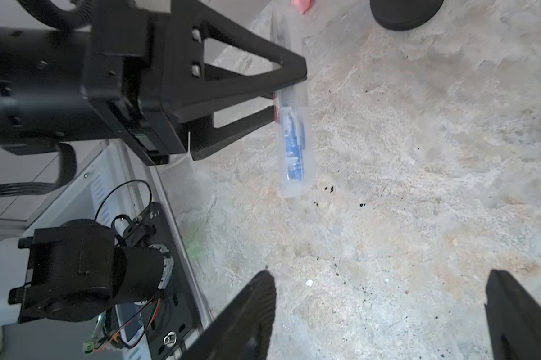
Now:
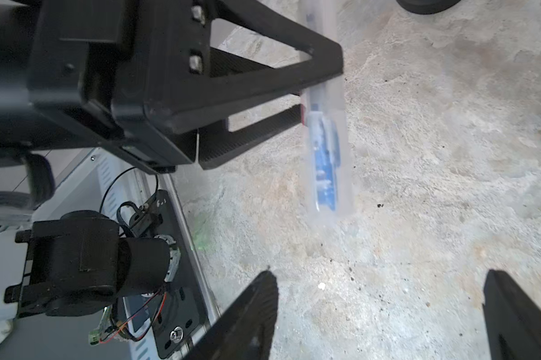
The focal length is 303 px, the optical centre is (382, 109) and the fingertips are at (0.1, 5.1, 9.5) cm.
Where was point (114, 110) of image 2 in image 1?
[140, 103]
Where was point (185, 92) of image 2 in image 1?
[189, 90]
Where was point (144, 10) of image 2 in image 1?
[158, 33]
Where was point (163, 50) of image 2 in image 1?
[173, 61]
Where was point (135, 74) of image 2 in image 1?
[154, 78]
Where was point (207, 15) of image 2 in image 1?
[202, 36]
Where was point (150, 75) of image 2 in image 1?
[165, 78]
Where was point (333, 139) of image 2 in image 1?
[300, 128]
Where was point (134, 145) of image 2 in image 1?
[145, 133]
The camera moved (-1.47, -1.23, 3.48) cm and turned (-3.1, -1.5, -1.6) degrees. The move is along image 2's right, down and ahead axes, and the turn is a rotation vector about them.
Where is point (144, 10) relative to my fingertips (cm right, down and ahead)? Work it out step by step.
Match in image 1: (158, 33)
Lens distortion: small
With the camera's turn undone = (158, 33) rotated by (3.1, 1.5, 1.6) degrees = (169, 11)
Shift in x = 169 - 144 = 25 px
Pixels from centre = 169 - 382 = -213 px
Depth = (focal length * move right - pixels from centre * move ahead) / shift = (303 * (-1.47) - (-213) * 3.48) / 25 = (-445.41 - (-741.24)) / 25 = 295.83 / 25 = 11.8 cm
Right of the camera: about -9.2 cm
Down from the camera: about -3.6 cm
Offset = (right, down, depth) - fingertips = (-9.2, -3.6, 11.8) - (0.1, 5.1, 9.5) = (-9.3, -8.7, 2.3) cm
Would closing now pinch that exact spot? no
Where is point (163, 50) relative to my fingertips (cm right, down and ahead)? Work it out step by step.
Match in image 1: (173, 61)
Lens distortion: small
With the camera's turn undone = (173, 61) rotated by (3.1, 1.5, 1.6) degrees = (184, 39)
Shift in x = 184 - 163 = 21 px
Pixels from centre = 184 - 382 = -198 px
Depth = (focal length * move right - pixels from centre * move ahead) / shift = (303 * (-1.47) - (-198) * 3.48) / 21 = (-445.41 - (-689.04)) / 21 = 243.63 / 21 = 11.6 cm
Right of the camera: about -8.4 cm
Down from the camera: about -2.1 cm
Offset = (right, down, depth) - fingertips = (-8.4, -2.1, 11.6) - (0.1, 5.1, 9.5) = (-8.5, -7.2, 2.1) cm
Would closing now pinch that exact spot? no
